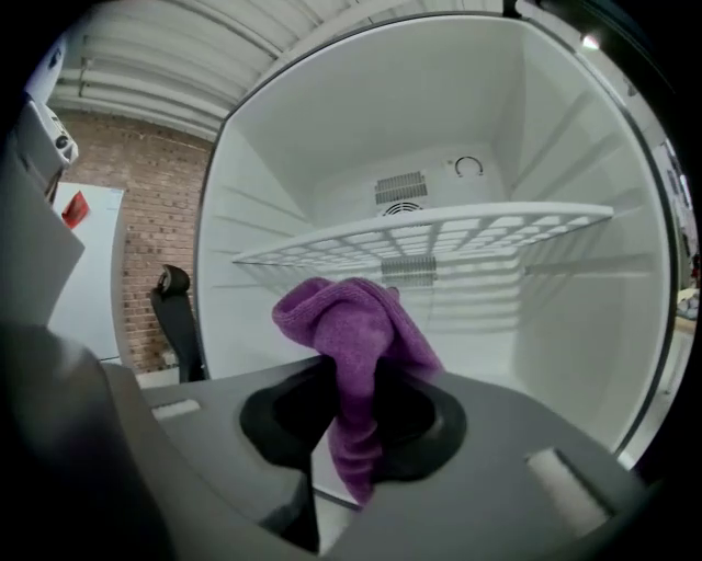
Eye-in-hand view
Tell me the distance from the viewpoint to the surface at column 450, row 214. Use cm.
about 8 cm
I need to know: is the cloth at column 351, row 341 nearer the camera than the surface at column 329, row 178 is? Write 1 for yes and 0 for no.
1
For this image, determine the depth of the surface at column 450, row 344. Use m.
about 0.23 m
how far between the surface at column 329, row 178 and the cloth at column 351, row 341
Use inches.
about 13 in
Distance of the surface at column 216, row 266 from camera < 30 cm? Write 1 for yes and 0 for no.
1
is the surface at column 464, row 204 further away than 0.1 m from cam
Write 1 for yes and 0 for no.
1
